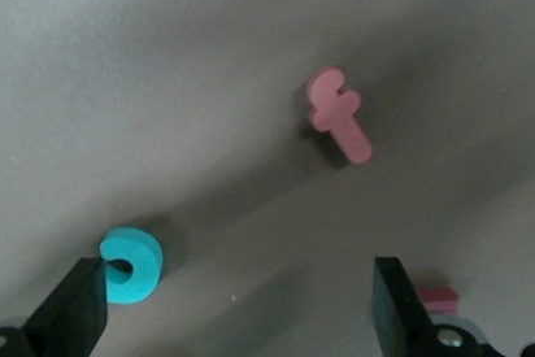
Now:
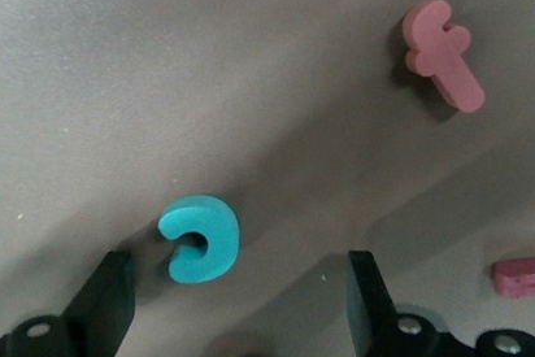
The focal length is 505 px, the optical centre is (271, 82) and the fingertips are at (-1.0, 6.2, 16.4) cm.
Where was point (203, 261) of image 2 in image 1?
[128, 285]
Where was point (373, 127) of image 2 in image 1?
[280, 172]
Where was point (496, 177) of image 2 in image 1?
[384, 218]
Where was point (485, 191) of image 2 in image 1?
[374, 230]
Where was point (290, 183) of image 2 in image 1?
[209, 218]
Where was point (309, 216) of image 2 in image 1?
[225, 246]
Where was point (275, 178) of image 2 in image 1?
[197, 213]
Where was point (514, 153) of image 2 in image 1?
[400, 199]
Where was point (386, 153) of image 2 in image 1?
[291, 195]
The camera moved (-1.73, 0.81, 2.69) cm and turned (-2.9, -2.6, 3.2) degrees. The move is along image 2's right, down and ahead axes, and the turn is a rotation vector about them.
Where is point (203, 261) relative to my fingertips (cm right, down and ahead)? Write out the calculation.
In image 1: (128, 285)
Lens distortion: small
Corrected for the turn = (128, 285) rotated by (2.9, 2.6, -3.2) degrees = (165, 261)
Disparity in x = 165 − 203 = -38 px
Pixels from centre = 165 − 271 = -106 px
Depth = (focal length × move right − pixels from centre × move ahead) / disparity = (505 × (-1.73) − (-106) × 2.69) / (-38) = (-873.65 − (-285.14)) / (-38) = -588.51 / (-38) = 15.5 cm
Right of the camera = (x − centre x) × depth / focal length = (203 − 271) × 15.5 / 505 = -2.1 cm
Down from the camera = (y − centre y) × depth / focal length = (261 − 82) × 15.5 / 505 = 5.5 cm
From the fingertips = (right, down, depth) − fingertips = (-2.1, 5.5, 15.5) − (-1.0, 6.2, 16.4) = (-1.1, -0.7, -0.9) cm
If I closed now, would that point be between the fingertips? yes
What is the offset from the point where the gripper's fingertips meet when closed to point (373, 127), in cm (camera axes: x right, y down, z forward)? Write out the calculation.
In image 1: (280, 172)
Lens distortion: small
Corrected for the turn = (280, 172) rotated by (2.9, 2.6, -3.2) degrees = (307, 145)
Disparity in x = 307 − 373 = -66 px
Pixels from centre = 307 − 271 = 36 px
Depth = (focal length × move right − pixels from centre × move ahead) / disparity = (505 × (-1.73) − 36 × 2.69) / (-66) = (-873.65 − 96.84) / (-66) = -970.49 / (-66) = 14.7 cm
Right of the camera = (x − centre x) × depth / focal length = (373 − 271) × 14.7 / 505 = 3.0 cm
Down from the camera = (y − centre y) × depth / focal length = (127 − 82) × 14.7 / 505 = 1.3 cm
From the fingertips = (right, down, depth) − fingertips = (3.0, 1.3, 14.7) − (-1.0, 6.2, 16.4) = (4.0, -4.9, -1.7) cm
If I closed now, would that point be between the fingertips? no
